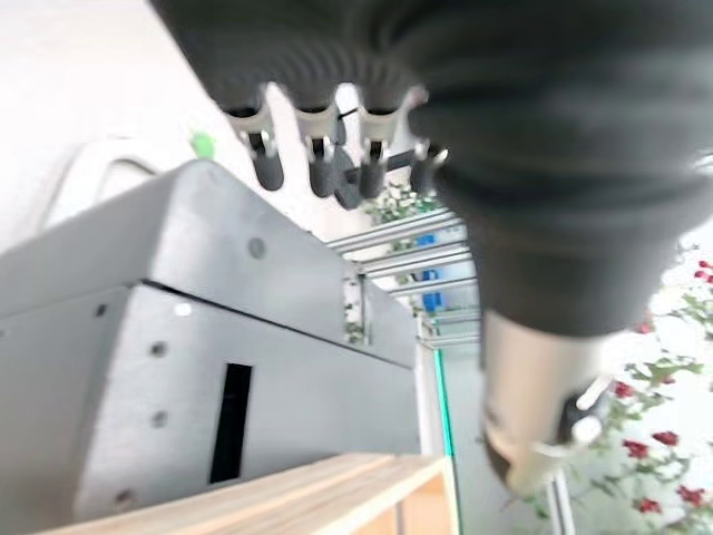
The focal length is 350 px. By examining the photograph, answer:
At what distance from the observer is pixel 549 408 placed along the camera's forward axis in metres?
0.067

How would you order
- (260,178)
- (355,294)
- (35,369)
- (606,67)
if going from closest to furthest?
(606,67), (260,178), (35,369), (355,294)

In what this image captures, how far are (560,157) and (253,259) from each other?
0.322 meters

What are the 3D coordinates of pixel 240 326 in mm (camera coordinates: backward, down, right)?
(-310, 34, -110)

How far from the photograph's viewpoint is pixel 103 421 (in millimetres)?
207

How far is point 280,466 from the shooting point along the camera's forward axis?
322 millimetres

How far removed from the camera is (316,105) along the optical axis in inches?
4.42

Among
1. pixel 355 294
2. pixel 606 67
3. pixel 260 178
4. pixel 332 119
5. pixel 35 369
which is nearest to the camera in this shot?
pixel 606 67

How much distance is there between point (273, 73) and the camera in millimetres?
80

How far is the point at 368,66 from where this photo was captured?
0.072 m

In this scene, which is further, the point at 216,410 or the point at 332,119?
the point at 216,410

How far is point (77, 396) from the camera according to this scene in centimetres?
24.5

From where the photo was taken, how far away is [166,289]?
0.262 meters

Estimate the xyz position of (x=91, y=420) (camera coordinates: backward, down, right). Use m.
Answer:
(-0.222, 0.085, -0.173)

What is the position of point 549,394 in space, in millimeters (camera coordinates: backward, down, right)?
(-66, 20, 35)

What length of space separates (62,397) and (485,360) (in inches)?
12.26

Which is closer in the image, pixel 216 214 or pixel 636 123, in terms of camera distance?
pixel 636 123

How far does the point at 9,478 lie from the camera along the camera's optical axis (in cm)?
24.9

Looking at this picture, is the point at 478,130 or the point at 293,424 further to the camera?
the point at 293,424

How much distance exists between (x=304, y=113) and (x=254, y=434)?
0.881ft

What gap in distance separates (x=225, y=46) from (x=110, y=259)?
0.295 meters

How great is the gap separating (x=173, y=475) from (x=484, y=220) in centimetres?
26.2

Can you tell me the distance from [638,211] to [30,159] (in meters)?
0.828
